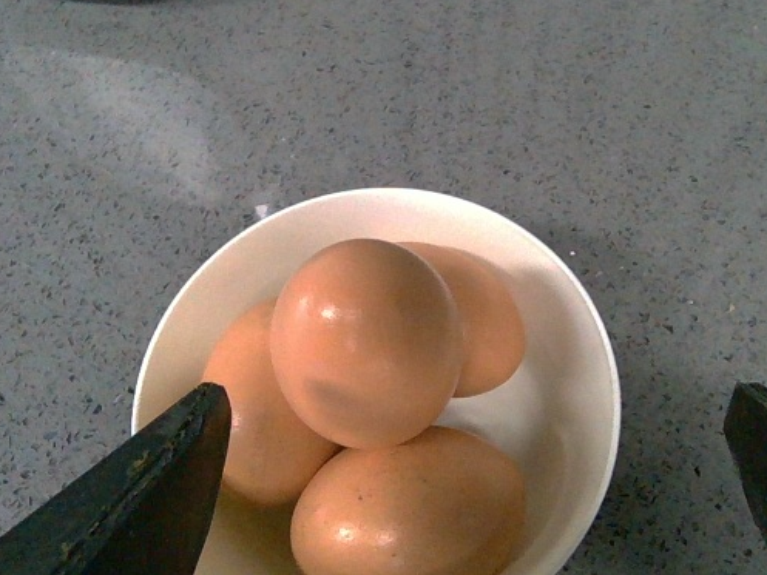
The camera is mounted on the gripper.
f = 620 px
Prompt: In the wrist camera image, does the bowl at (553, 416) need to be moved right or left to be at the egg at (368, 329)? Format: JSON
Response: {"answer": "left"}

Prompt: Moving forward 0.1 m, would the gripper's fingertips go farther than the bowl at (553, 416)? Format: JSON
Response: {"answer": true}

